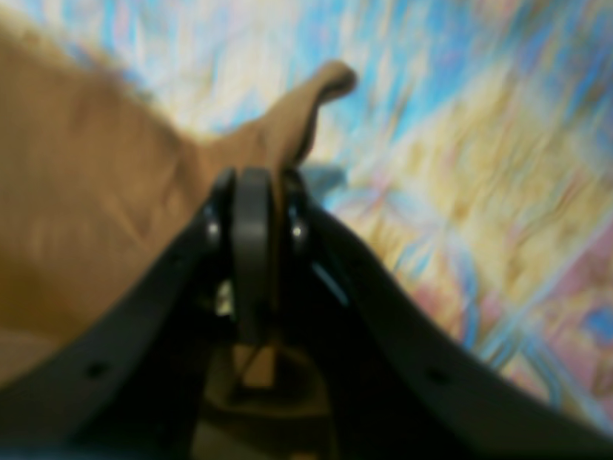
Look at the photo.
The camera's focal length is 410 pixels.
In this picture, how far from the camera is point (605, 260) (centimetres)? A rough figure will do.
around 24 centimetres
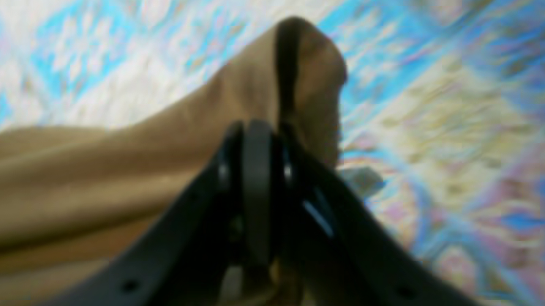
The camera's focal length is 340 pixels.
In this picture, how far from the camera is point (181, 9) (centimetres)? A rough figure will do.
around 29 centimetres
